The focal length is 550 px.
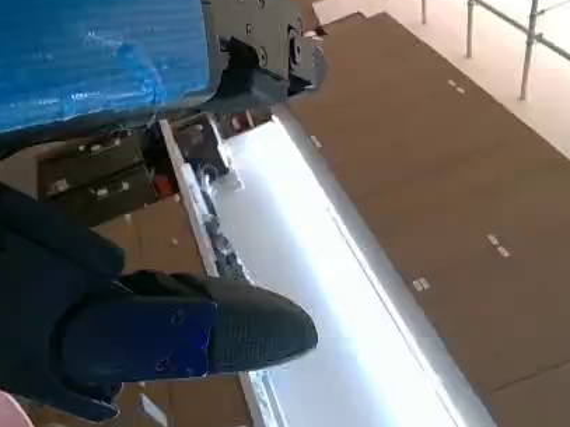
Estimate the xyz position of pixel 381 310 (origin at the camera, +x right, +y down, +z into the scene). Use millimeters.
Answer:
(422, 428, 2508)

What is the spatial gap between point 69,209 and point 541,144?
248.4cm

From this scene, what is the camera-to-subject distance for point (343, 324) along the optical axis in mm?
2504

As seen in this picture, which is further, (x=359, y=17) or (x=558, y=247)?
(x=359, y=17)

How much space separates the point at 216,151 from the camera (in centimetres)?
355.6

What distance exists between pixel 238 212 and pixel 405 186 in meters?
1.009

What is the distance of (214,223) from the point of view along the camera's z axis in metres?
3.097

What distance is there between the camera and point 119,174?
327.2cm

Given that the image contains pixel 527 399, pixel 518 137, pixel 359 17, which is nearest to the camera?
pixel 527 399

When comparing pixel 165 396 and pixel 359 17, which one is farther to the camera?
pixel 359 17

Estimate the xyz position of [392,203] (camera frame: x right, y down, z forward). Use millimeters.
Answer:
(481, -45, 2560)

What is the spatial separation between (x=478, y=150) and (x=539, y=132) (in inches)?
29.36

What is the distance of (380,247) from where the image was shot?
245.9 cm

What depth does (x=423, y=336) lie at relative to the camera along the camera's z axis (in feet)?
7.175

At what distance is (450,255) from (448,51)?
1.987 meters

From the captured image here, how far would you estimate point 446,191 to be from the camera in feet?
8.343

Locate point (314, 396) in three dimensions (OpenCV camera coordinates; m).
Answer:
(0.116, 0.749, 2.278)

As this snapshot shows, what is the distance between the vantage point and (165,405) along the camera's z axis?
81.16 inches

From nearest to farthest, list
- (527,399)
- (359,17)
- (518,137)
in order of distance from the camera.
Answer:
(527,399) < (518,137) < (359,17)

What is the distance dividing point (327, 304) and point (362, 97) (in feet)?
4.063

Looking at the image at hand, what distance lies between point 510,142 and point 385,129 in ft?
1.939

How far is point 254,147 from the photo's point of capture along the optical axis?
3615 millimetres

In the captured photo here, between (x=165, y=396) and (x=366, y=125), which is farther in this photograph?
(x=366, y=125)
